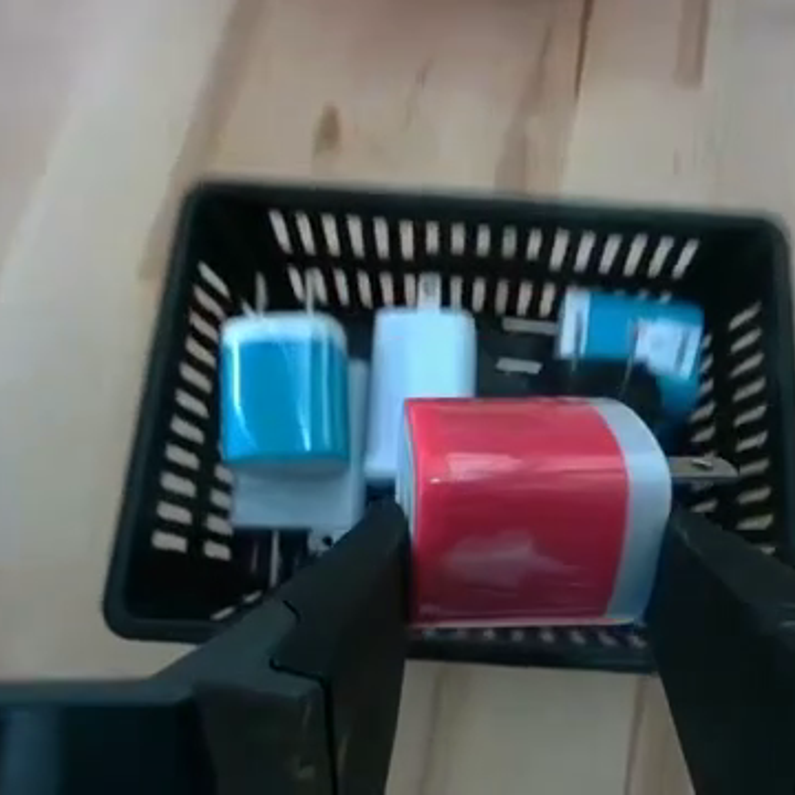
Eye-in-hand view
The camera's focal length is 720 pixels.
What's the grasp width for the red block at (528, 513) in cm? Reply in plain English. From the image, the width of the red block at (528, 513) is estimated at 3.5 centimeters.
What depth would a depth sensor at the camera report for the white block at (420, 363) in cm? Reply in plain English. From the viewpoint of this photo, the white block at (420, 363) is 18.3 centimeters away.
